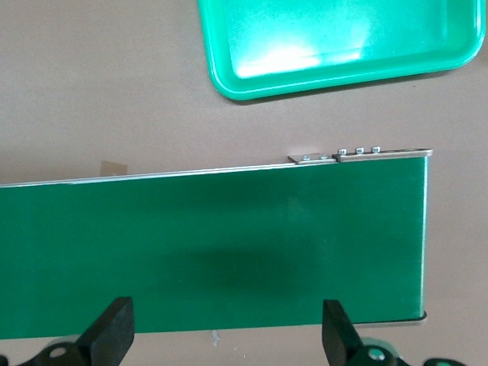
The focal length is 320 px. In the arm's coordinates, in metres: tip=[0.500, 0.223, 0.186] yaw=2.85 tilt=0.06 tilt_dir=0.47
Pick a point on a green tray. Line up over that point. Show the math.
Green tray: at (276, 41)
Spot straight below the gripper: (244, 236)
Gap right in the picture: about 0.030 m
Gap up in the picture: about 0.179 m
Picture right, in the arm's axes = (cos(yaw), sin(yaw)) = (cos(2.85), sin(2.85)) = (-0.958, 0.287)
Picture up, in the arm's axes = (-sin(yaw), cos(yaw)) = (-0.287, -0.958)
Move = gap right * picture right + gap up * picture up = 0.030 * (-0.958, 0.287) + 0.179 * (-0.287, -0.958) = (-0.080, -0.163) m
Target = tip + move = (0.500, 0.223) + (-0.080, -0.163) = (0.420, 0.060) m
Length of the move = sqrt((-0.080)^2 + (-0.163)^2) = 0.182 m
Lined up before moving (within 0.02 m)? 0.182 >= 0.02, so no
